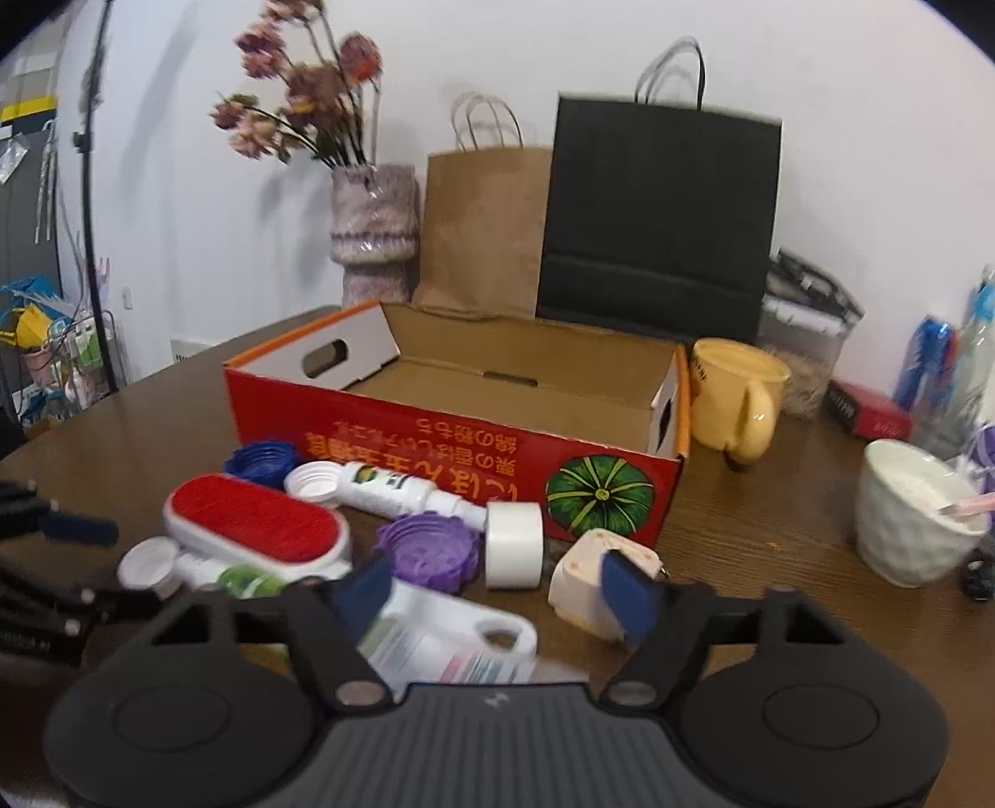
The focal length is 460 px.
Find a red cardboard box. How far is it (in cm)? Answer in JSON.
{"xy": [436, 454], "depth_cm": 27.1}
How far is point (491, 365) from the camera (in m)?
0.49
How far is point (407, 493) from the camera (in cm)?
26.3
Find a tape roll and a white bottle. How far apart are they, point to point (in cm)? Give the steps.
Tape roll: pixel (513, 544), depth ≈ 21.4 cm
White bottle: pixel (392, 491), depth ≈ 26.3 cm
Offset across the image ≈ 7.1 cm
Depth offset = 26.3 - 21.4 = 4.9 cm
Distance = sqrt(offset across the image^2 + depth offset^2) = sqrt(7.1^2 + 4.9^2) = 8.6 cm
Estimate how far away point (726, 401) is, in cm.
35.7
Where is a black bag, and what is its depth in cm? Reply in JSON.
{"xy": [660, 224], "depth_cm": 42.9}
